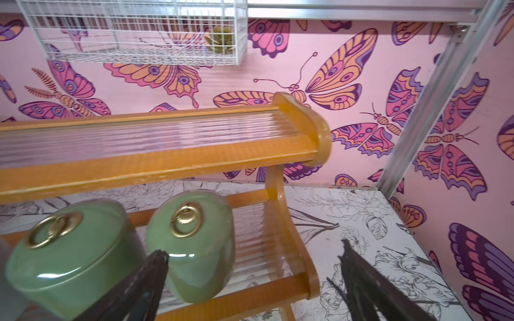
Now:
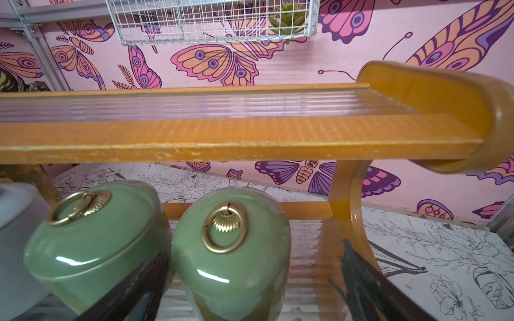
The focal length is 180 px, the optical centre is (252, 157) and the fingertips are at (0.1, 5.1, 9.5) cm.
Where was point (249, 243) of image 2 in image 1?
[204, 227]
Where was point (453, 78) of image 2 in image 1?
[307, 117]
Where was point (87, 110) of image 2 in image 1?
[50, 146]
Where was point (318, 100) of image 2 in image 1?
[247, 123]
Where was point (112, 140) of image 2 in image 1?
[98, 175]
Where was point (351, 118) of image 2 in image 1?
[257, 142]
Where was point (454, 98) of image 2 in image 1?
[309, 127]
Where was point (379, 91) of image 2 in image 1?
[283, 113]
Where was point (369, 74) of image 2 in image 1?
[278, 100]
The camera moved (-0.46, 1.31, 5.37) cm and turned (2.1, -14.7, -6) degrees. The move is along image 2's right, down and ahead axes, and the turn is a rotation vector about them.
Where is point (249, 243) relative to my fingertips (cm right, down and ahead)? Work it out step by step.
Same point in image 1: (204, 227)
Lens distortion: small, but non-square pixels can throw off triangulation
Depth ≈ 9.7 cm
Right of the camera ≈ -0.2 cm
Down from the camera ≈ 4.3 cm
From the fingertips = (right, down, depth) − fingertips = (-0.2, 4.3, 9.7) − (0.1, 5.1, 9.5) = (-0.3, -0.8, 0.2) cm
Is that point where the fingertips would close? maybe
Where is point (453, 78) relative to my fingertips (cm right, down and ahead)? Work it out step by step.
Same point in image 1: (307, 117)
Lens distortion: small
Corrected for the turn = (307, 117) rotated by (-2.1, 14.7, 6) degrees = (367, 129)
Shift in x = 367 − 453 = -86 px
Pixels from centre = 367 − 252 = 115 px
Depth = (focal length × move right − pixels from centre × move ahead) ÷ shift = (180 × (-0.46) − 115 × 5.37) ÷ (-86) = (-82.8 − 617.55) ÷ (-86) = -700.35 ÷ (-86) = 8.1 cm
Right of the camera ≈ 9.0 cm
Down from the camera ≈ -3.4 cm
From the fingertips = (right, down, depth) − fingertips = (9.0, -3.4, 8.1) − (0.1, 5.1, 9.5) = (8.9, -8.5, -1.4) cm
Is that point where the fingertips would close? no
